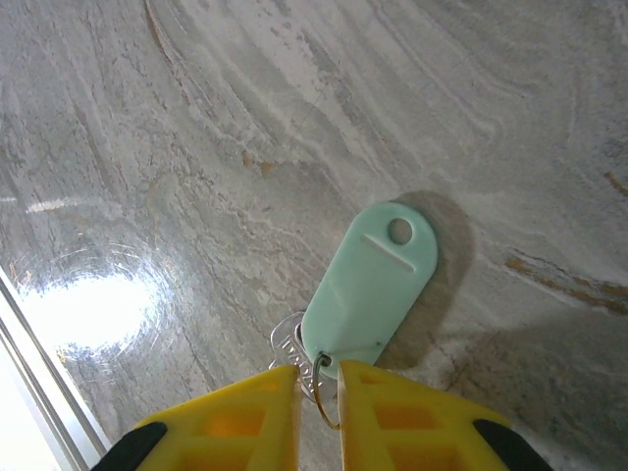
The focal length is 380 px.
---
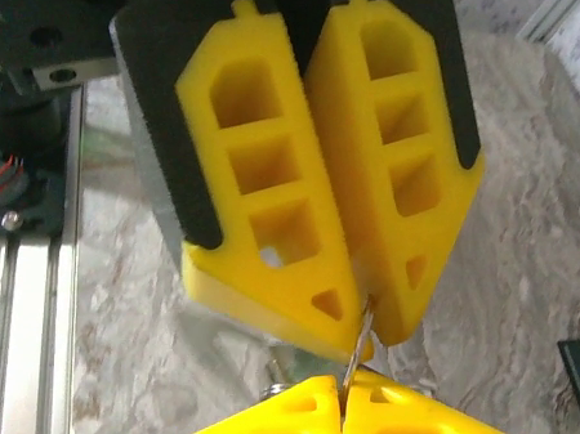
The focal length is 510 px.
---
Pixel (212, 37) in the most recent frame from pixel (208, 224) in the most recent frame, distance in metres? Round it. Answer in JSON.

{"answer_m": 0.03}

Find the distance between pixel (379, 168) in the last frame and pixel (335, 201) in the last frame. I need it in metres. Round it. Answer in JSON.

{"answer_m": 0.01}

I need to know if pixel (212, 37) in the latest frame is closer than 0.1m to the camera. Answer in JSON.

{"answer": true}

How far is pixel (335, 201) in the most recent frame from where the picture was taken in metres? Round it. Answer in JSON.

{"answer_m": 0.09}

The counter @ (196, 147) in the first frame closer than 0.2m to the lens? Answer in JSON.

{"answer": true}

